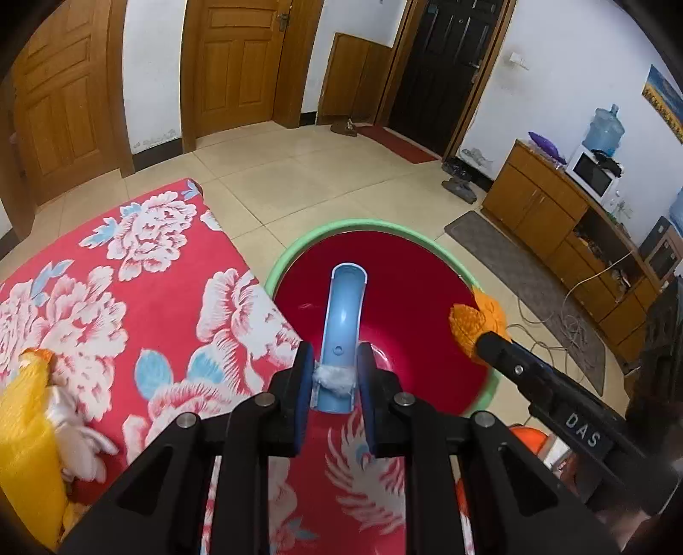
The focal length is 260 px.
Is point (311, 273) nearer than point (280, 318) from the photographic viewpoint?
No

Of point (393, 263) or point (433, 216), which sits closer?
point (393, 263)

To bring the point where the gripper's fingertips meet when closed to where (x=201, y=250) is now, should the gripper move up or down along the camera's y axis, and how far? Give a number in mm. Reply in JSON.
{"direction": "up", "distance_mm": 64}

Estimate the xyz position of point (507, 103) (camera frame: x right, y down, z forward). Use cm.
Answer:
(131.2, -138.1, 135.5)

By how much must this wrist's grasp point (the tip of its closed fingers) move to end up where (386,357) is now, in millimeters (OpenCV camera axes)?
(85, 100, 319)

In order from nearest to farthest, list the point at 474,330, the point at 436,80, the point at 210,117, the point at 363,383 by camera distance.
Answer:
the point at 363,383 < the point at 474,330 < the point at 210,117 < the point at 436,80

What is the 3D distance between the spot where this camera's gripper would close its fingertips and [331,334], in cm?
1.3

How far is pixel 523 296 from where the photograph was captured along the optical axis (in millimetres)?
1128

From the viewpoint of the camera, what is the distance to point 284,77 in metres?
1.595

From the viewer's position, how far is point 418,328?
37.6 cm

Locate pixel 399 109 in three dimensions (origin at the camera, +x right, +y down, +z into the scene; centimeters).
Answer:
(62.1, -176.3, 219.9)

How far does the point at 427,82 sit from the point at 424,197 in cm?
140.9

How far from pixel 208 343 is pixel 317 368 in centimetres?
10.2

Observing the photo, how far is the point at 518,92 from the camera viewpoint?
4.047 ft

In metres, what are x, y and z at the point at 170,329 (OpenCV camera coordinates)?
(-0.127, 0.036, 0.168)

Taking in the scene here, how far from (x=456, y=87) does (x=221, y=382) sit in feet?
8.516

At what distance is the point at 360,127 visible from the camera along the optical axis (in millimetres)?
2200

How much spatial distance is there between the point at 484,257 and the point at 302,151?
1.313m

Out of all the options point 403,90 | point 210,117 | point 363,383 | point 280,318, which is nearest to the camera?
point 363,383

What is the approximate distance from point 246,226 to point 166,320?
0.956 meters

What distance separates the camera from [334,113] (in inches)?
79.59

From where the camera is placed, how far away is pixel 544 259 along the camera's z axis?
1.283 m

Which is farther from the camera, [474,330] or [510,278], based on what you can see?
[510,278]

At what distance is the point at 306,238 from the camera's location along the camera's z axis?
0.266 m

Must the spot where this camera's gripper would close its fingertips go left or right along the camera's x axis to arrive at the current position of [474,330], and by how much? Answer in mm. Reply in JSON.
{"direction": "right", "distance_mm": 94}

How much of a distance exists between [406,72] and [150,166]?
2.385 m

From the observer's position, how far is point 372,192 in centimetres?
141.0
